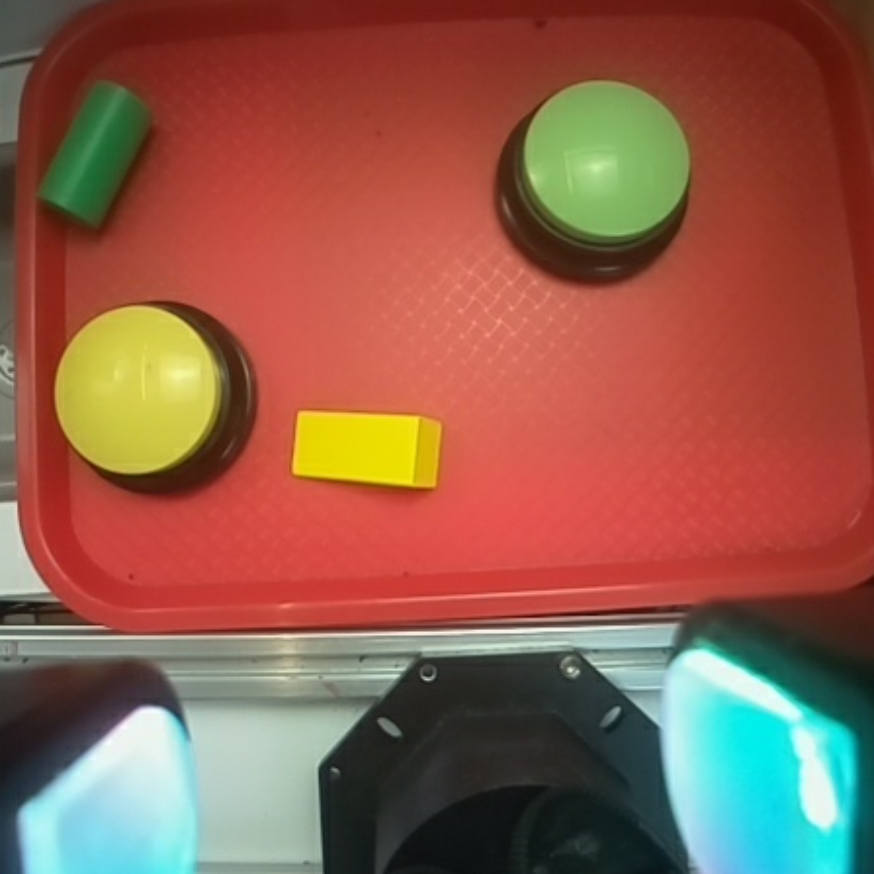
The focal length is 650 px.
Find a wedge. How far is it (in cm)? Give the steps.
Pixel: (368, 450)
Edge pixels: (294, 444), (441, 453)
Span in the image = sqrt((441 - 294)^2 + (453 - 444)^2) = 147 px
True span ≈ 6.5 cm
Distance = focal length * true span / span in the image = 650 * 6.5 / 147 = 28.7 cm
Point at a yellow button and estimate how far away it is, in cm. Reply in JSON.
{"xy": [141, 392], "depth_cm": 26.4}
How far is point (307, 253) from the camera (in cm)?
29.7
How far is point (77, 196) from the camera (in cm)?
27.9
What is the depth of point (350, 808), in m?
0.259
